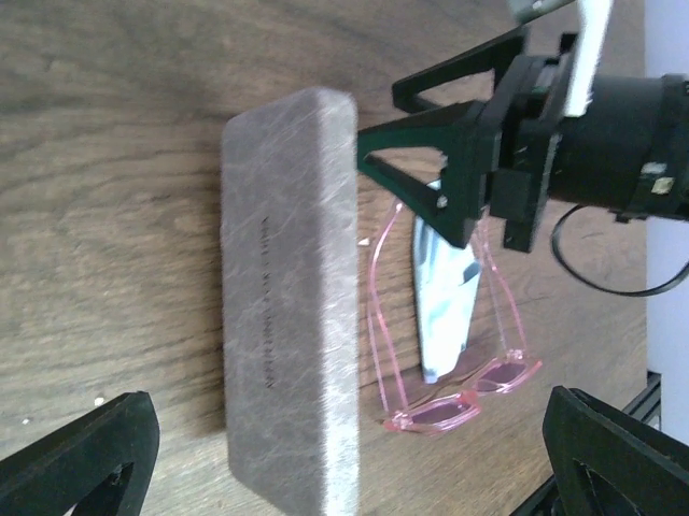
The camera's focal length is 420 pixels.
Input: I need to center on the cloth seen at (444,312). Shift left or right?
Output: right
Input: how far do the fingers have to go forward to get to the cloth seen at (444,312)
Report lengths in cm. Number only.
Output: 19.9
